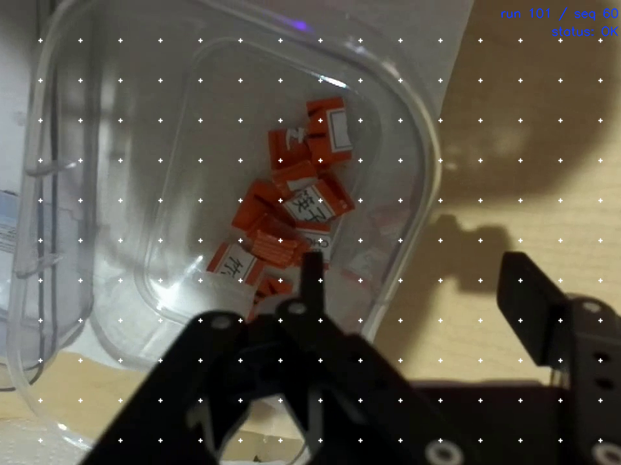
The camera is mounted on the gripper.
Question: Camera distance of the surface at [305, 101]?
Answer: 21.9 centimeters

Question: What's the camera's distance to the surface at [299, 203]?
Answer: 23.1 centimeters

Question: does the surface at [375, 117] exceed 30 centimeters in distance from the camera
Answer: nope

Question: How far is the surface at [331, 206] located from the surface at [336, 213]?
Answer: 0.4 centimeters

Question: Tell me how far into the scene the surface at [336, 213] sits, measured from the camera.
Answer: 23.1 centimeters

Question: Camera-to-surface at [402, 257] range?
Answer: 24.1 centimeters

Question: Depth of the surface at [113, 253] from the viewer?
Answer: 26.3 centimeters

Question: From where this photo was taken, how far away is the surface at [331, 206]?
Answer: 23.0 centimeters

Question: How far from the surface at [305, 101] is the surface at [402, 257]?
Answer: 9.1 centimeters

